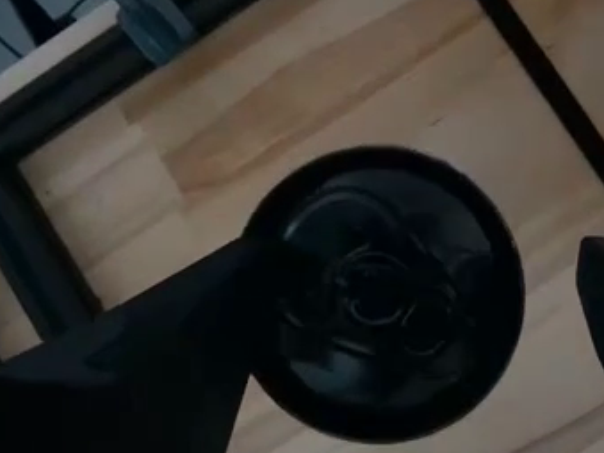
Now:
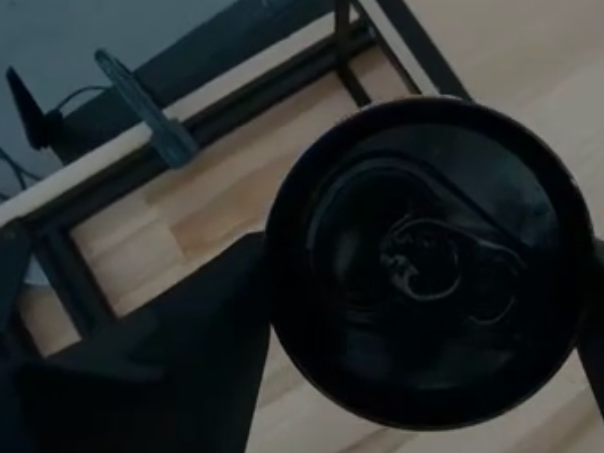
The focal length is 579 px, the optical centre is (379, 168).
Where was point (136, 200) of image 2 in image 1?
[110, 115]
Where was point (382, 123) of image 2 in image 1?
moved
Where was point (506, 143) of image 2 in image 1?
moved
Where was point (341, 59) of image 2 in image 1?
out of view
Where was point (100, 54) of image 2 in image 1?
out of view
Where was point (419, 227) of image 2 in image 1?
moved
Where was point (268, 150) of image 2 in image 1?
[305, 34]
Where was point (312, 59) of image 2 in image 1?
out of view
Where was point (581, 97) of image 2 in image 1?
out of view
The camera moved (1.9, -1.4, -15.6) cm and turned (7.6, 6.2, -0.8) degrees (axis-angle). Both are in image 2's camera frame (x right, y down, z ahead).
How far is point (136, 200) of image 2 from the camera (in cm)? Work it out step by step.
In image 1: (110, 115)
Lens distortion: small
Corrected for the turn = (110, 115) rotated by (-7.6, -6.2, 0.8) degrees = (31, 187)
Shift in x = 31 - 136 = -105 px
Pixels from centre = 31 - 379 = -348 px
Depth = (focal length × move right - pixels from centre × move ahead) / shift = (579 × 1.9 - (-348) × (-15.6)) / (-105) = (1100.1 - 5428.8) / (-105) = -4328.7 / (-105) = 41.2 cm
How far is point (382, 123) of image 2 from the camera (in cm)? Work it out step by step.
In image 1: it moved, so can't triangulate
Estimated depth ≈ 9.7 cm
